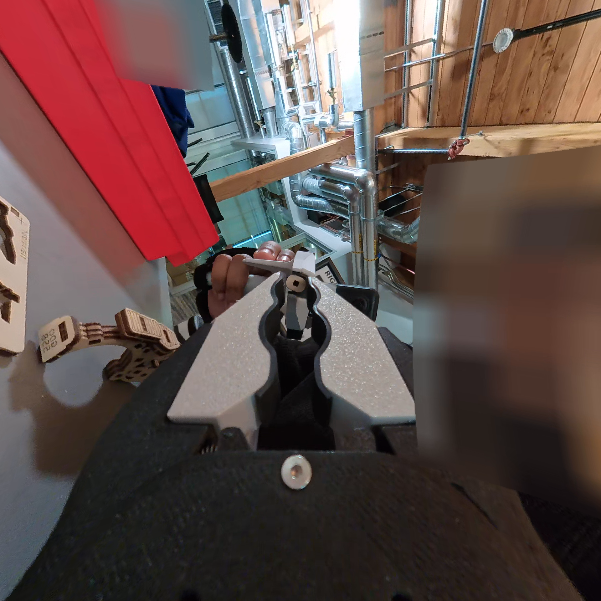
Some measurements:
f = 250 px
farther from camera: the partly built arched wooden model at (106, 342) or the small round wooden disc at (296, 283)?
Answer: the small round wooden disc
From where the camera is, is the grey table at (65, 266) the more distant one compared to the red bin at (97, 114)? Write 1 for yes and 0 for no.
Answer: 0
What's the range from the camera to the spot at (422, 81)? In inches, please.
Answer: around 102.7 in
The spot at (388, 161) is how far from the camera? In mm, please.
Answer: around 3248 mm
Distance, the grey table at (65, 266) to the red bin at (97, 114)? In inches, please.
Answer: around 8.0 in
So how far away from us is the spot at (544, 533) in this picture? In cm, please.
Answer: around 19.4 cm
